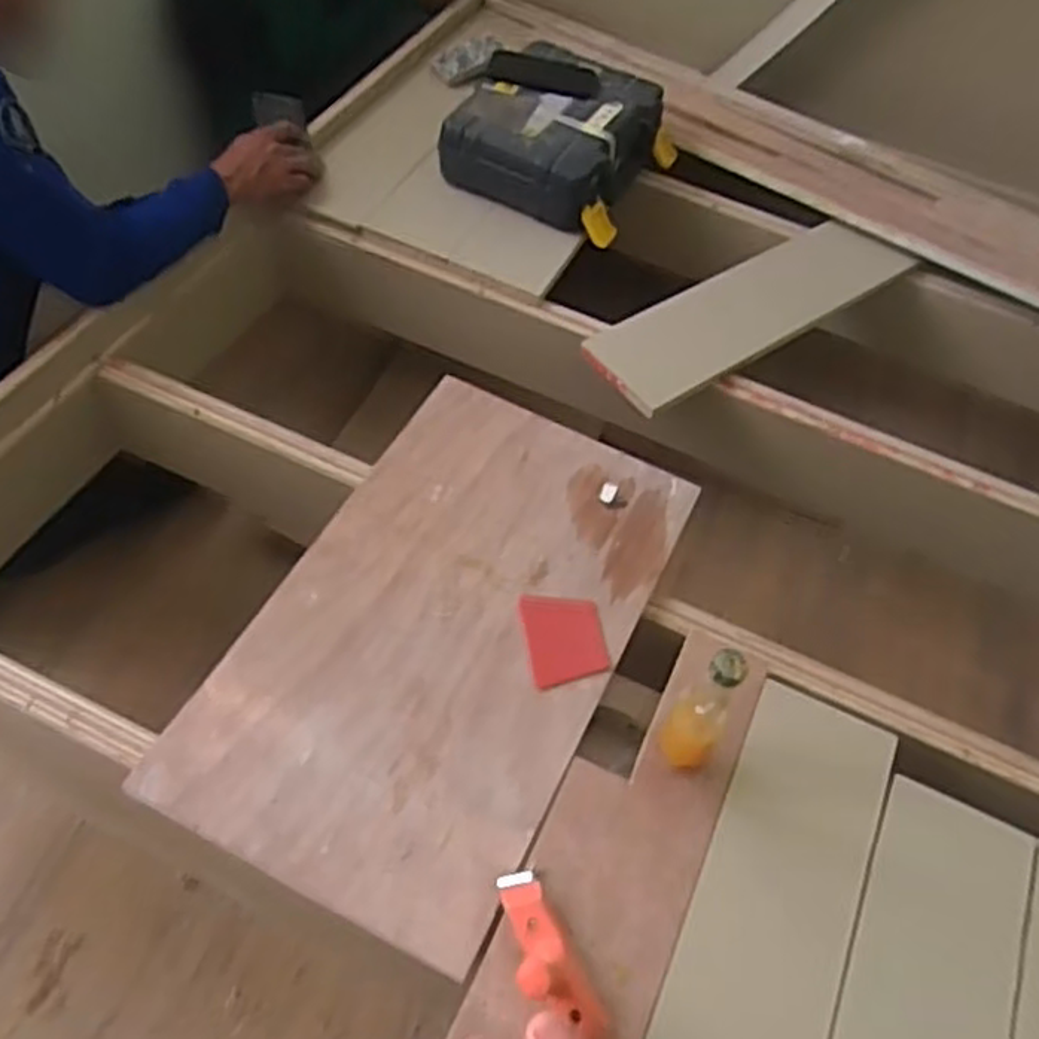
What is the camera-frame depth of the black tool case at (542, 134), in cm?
150.9
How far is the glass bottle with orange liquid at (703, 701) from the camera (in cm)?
88.6
